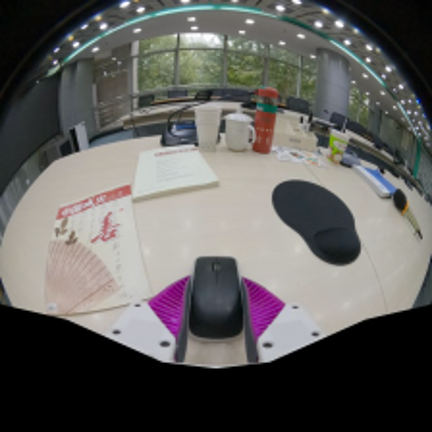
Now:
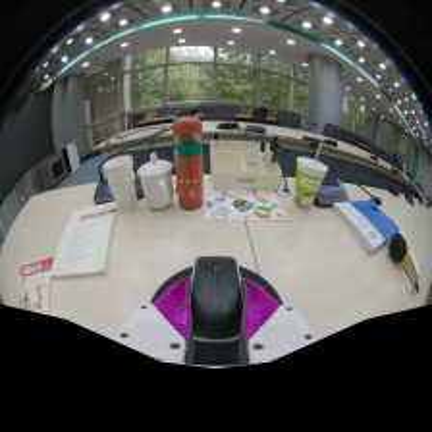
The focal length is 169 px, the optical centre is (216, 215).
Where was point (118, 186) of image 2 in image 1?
[208, 125]
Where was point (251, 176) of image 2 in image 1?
[298, 137]
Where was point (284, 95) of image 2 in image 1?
[290, 83]
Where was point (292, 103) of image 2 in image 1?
[299, 91]
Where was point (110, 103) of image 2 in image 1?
[119, 85]
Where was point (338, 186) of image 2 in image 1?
[353, 155]
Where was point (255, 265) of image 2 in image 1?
[322, 185]
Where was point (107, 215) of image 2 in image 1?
[188, 151]
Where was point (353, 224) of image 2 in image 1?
[368, 178]
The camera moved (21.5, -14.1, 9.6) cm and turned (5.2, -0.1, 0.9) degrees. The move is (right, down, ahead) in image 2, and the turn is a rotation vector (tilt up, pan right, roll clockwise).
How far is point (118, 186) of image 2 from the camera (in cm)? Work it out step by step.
Same point in image 1: (208, 125)
Lens distortion: too large to triangulate
Depth by eye ≈ 35.8 cm
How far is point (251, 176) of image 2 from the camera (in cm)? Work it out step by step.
Same point in image 1: (298, 137)
Lens distortion: too large to triangulate
Depth by eye ≈ 48.7 cm
